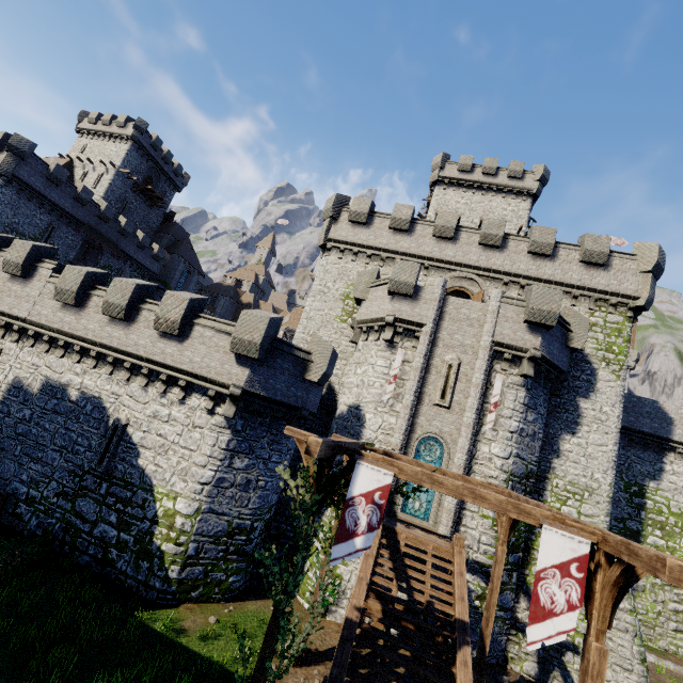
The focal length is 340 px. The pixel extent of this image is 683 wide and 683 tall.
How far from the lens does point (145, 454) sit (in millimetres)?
14523

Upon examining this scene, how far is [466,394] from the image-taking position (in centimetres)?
1694

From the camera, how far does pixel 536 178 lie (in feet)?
114

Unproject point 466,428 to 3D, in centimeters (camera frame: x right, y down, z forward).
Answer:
(588, 407, 1600)

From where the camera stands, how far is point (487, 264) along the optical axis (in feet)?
72.0

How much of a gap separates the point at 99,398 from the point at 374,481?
14483mm

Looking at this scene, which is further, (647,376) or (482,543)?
(647,376)

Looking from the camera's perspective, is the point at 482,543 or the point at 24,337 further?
the point at 24,337

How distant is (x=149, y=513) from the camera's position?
1377 centimetres

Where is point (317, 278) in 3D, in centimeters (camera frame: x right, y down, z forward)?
(-170, -449, 2416)

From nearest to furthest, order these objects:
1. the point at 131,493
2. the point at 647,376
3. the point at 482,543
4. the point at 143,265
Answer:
the point at 131,493 → the point at 482,543 → the point at 143,265 → the point at 647,376

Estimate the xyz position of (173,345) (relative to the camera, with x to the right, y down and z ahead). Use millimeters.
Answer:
(-7502, 167, 15242)

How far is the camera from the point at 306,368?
1584cm

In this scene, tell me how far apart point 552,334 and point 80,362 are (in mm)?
23316

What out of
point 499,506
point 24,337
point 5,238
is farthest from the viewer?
point 5,238

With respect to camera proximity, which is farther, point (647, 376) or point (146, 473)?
point (647, 376)

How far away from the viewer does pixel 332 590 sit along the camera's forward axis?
1520cm

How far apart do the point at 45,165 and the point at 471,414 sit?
1713 inches

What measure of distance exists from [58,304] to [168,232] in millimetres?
42094

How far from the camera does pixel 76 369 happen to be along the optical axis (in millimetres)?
16281

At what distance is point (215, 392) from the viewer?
47.3 ft

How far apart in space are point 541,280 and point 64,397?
2660cm

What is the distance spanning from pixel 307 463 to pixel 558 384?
16145mm
